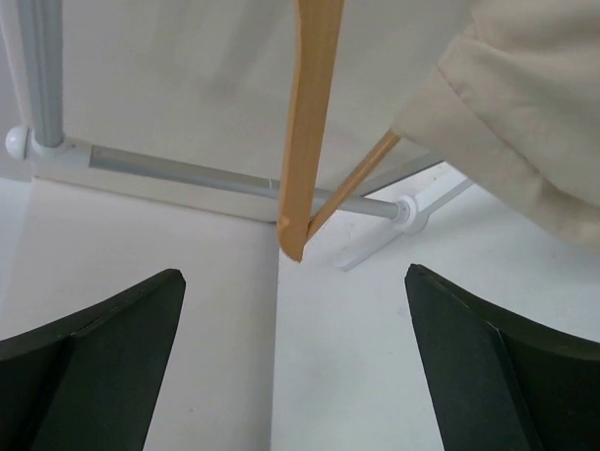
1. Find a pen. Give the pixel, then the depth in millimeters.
I can't answer that: there isn't a pen in the photo.
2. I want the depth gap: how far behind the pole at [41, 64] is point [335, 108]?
Approx. 259 mm
